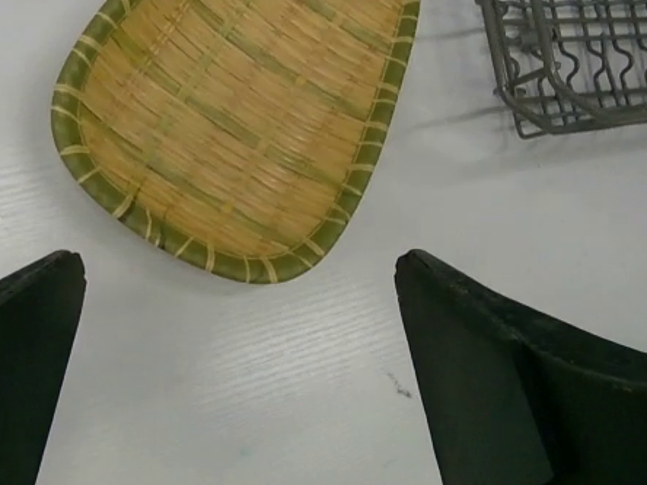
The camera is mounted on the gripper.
| axial distance tip to the dish rack located at column 605, row 37 (centimeters) | 28.0 |
| the dish rack located at column 605, row 37 horizontal side vs hand | right |
